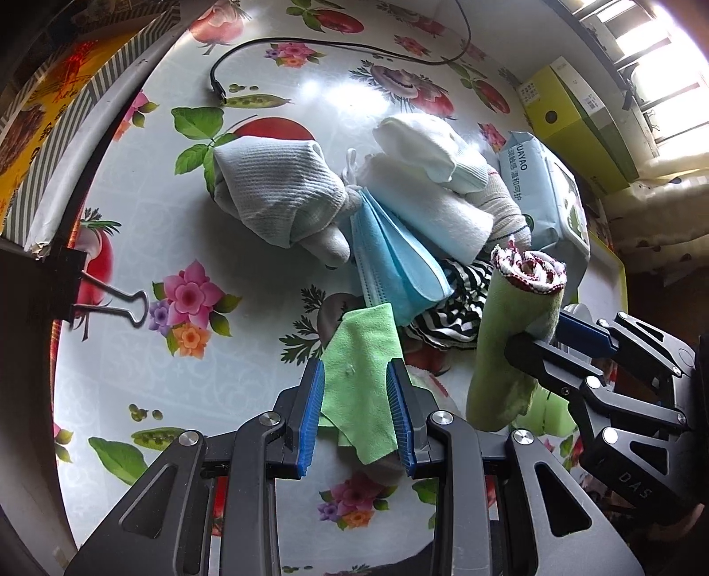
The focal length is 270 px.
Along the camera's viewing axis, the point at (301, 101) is 180 mm out.
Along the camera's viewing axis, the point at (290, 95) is 177 mm out.
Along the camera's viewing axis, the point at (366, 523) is 160 mm out.
